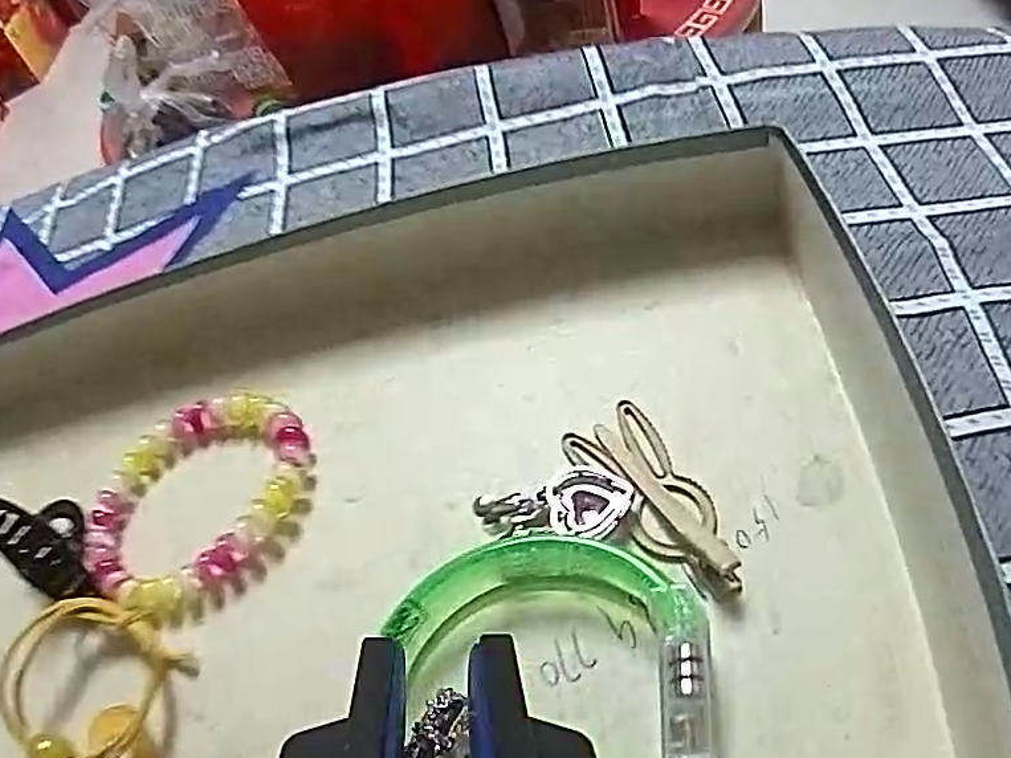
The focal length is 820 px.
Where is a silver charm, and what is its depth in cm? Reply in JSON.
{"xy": [586, 502], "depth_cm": 18.2}
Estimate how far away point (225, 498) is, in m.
0.219
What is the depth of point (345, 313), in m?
0.237
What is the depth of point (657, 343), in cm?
20.6
